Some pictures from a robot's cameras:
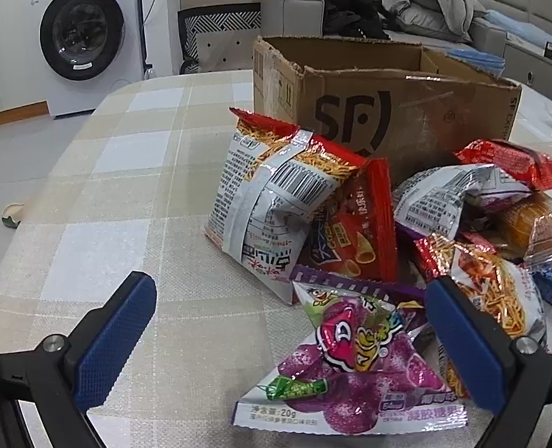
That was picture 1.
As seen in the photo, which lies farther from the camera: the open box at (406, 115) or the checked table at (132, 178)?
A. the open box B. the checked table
B. the checked table
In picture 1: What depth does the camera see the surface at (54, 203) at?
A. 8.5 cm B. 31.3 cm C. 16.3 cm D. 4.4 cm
B. 31.3 cm
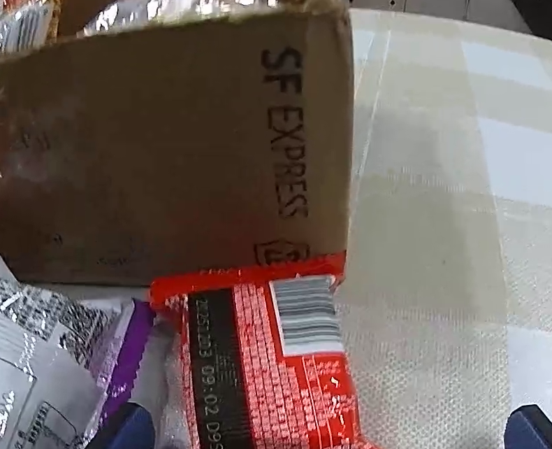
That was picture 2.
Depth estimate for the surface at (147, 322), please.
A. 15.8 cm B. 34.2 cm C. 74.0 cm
A. 15.8 cm
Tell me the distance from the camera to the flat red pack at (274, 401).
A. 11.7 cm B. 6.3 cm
A. 11.7 cm
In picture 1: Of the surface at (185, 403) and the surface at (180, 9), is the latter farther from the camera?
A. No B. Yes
B. Yes
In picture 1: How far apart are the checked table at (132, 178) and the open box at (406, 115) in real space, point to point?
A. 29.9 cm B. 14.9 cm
A. 29.9 cm
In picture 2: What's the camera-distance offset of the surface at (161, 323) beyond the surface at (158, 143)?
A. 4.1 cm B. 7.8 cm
A. 4.1 cm
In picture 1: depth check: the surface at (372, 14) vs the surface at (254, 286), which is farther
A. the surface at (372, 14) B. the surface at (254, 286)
A. the surface at (372, 14)
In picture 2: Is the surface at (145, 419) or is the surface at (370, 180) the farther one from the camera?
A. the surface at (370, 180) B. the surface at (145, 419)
A. the surface at (370, 180)
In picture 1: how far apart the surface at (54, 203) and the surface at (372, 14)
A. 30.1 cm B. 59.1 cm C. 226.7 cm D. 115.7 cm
C. 226.7 cm
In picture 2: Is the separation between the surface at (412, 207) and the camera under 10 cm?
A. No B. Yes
A. No
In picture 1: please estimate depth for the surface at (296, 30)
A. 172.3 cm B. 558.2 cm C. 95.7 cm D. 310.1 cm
A. 172.3 cm
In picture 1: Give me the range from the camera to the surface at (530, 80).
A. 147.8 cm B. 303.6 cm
A. 147.8 cm
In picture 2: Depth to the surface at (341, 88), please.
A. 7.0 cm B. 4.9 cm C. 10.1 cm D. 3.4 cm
C. 10.1 cm
